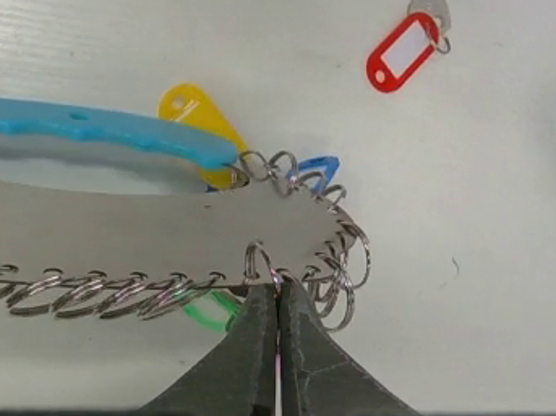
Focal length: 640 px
Counting objects from the left edge of the photo, would the red-tagged key near <409, 46> be counted before the yellow tag near <185, 102>? Answer in JSON.
=> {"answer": "no"}
In the camera view, does sliding the yellow tag near <185, 102> toward the red-tagged key near <409, 46> mean moving it left or right? Answer in JSON.
=> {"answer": "right"}
